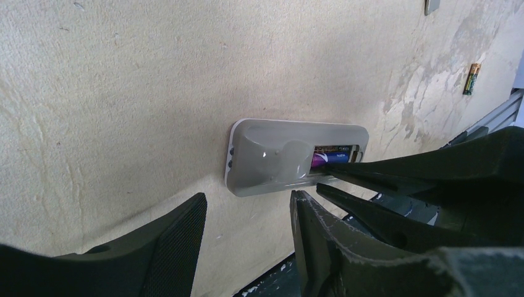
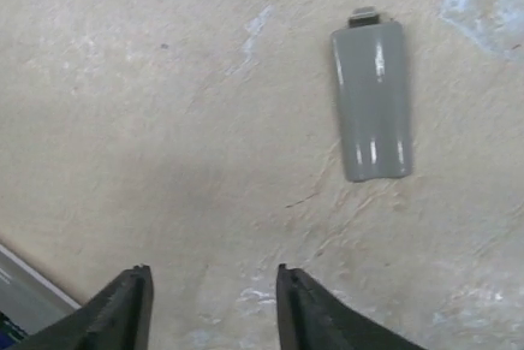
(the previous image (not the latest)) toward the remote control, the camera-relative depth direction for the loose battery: closer
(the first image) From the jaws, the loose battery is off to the right as seen in the photo.
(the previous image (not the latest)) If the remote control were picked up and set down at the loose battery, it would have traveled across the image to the right.
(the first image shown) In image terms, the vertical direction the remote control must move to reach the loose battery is up.
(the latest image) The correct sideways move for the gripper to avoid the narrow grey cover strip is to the left.
